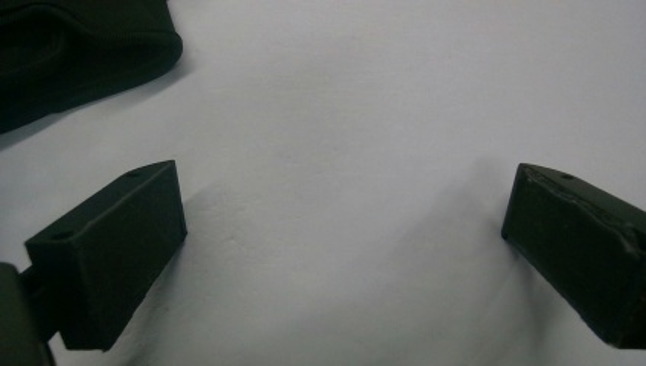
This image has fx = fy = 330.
Give the depth of point (297, 282) relative to the camera. No need to be exact.
Answer:
9 centimetres
From the camera, how far is point (599, 128)? No need to be exact.
Answer:
11 centimetres
What's the camera depth reading for point (226, 275)? No need to be exact.
Answer:
9 centimetres
What's the distance to point (372, 148) from the camera position? No need to be exact.
Answer:
11 centimetres
which one closer to camera, point (179, 43) or point (134, 314)?
Answer:
point (134, 314)
How far from point (297, 282) is point (372, 148)? No need to be exact.
Answer:
5 centimetres
From point (290, 311), how far is point (226, 275)? No need to be exact.
Answer:
2 centimetres
Distance between point (179, 43) and point (134, 314) please
No need to be exact.
Answer:
9 centimetres
